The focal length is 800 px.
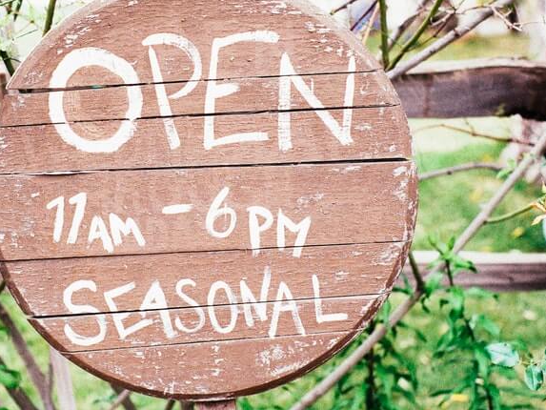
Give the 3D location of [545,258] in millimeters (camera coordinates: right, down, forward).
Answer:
(848, 168, 2561)

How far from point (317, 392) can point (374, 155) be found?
989 mm

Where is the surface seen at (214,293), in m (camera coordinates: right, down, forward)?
(-0.09, 0.14, 1.26)

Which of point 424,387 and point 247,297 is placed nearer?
point 247,297

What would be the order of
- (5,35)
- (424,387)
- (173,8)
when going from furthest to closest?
(424,387), (5,35), (173,8)

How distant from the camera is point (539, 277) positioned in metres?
2.56

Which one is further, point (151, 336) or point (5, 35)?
point (5, 35)

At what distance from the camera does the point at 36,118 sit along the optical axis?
120 cm

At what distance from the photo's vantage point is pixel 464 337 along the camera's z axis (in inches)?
79.9

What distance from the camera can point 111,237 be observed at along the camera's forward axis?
1.23 metres

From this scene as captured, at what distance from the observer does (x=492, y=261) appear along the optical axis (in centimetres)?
253

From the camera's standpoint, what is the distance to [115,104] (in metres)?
1.20

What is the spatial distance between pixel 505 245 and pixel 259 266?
11.4 ft

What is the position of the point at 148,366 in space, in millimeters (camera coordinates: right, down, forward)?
(-199, 258, 1263)

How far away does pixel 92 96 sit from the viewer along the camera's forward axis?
1.19m

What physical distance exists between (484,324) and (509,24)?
0.71m

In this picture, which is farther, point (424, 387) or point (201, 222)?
point (424, 387)

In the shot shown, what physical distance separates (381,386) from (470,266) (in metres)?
0.45

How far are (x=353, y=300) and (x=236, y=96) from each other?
374mm

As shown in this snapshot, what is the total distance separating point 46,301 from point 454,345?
45.3 inches

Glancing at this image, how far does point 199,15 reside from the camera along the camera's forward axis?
1196 mm

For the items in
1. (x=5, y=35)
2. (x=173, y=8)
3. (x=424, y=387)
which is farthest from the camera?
(x=424, y=387)

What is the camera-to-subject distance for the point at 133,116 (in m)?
1.20
